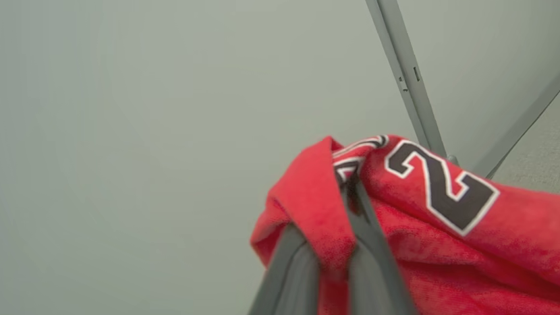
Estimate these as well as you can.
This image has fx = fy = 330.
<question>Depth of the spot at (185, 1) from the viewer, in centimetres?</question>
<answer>Estimated at 47.2 cm.</answer>
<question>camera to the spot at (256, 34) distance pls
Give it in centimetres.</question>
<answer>Somewhere near 53.6 cm.</answer>
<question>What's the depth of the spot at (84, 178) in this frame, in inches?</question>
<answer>I'd estimate 17.7 in.</answer>
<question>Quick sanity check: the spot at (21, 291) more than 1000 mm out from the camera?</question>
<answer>No.</answer>
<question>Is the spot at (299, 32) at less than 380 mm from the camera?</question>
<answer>No.</answer>
